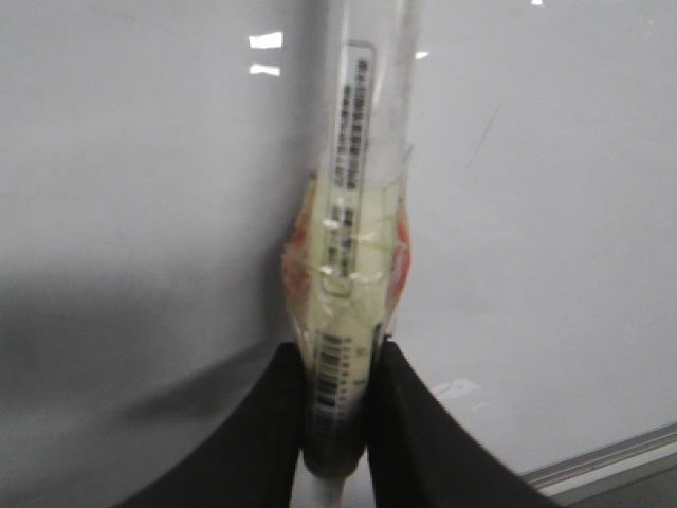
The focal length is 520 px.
Tell me the distance from the viewpoint to pixel (x=528, y=104).
125 millimetres
30 millimetres — is pixel (x=159, y=481) closer than that to the camera? Return a boolean.
false
Camera-to-pixel (x=559, y=296) range?
154 millimetres
Depth of pixel (x=493, y=474) from the viewer?
69 millimetres
